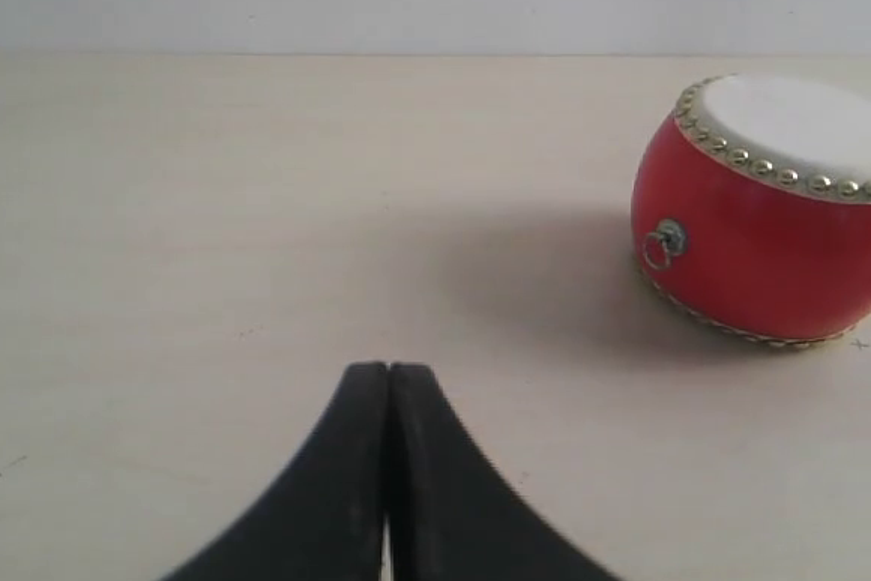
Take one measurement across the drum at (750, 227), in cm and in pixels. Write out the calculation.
Real size ≈ 13.7 cm
Edge pixels: (750, 75), (750, 338)
Size in the image = 338 - 75 = 263 px
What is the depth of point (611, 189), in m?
0.49
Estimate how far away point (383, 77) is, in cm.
62.2
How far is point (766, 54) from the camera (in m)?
0.70
